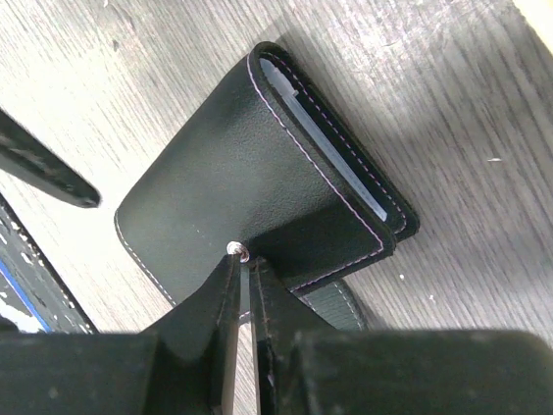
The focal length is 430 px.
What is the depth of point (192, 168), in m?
0.145
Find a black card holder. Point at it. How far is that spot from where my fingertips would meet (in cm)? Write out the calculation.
Where the fingertips would meet: pixel (243, 264), depth ≈ 14.9 cm
Black card holder: pixel (264, 179), depth ≈ 13.1 cm
Forward = object depth - fingertip depth = 13.1 - 14.9 = -1.8 cm
Right of the fingertips ≈ 0.7 cm
Down from the fingertips ≈ -2.9 cm
Straight-line distance = sqrt(forward^2 + right^2 + down^2) = sqrt((-1.8)^2 + 0.7^2 + (-2.9)^2) = 3.5 cm
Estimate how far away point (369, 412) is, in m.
0.030
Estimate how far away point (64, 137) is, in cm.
21.2
